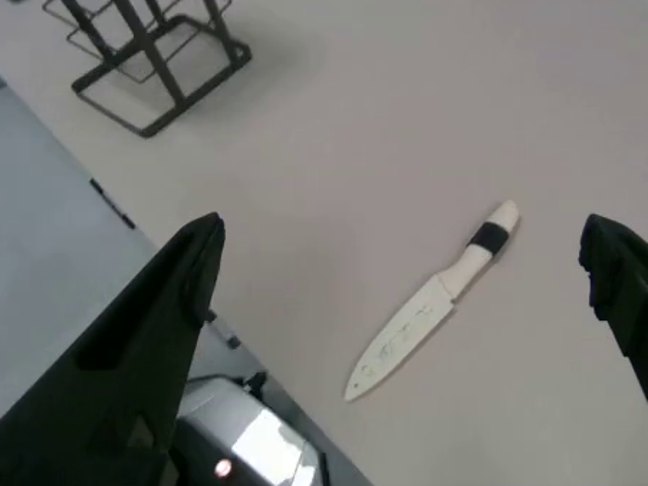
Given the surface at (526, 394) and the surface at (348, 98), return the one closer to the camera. The surface at (526, 394) is nearer.
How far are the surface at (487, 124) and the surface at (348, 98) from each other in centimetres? roughly 13 centimeters
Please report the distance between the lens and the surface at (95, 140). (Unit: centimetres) 47 centimeters from the camera.
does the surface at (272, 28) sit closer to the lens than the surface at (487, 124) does no
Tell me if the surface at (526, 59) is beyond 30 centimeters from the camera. yes
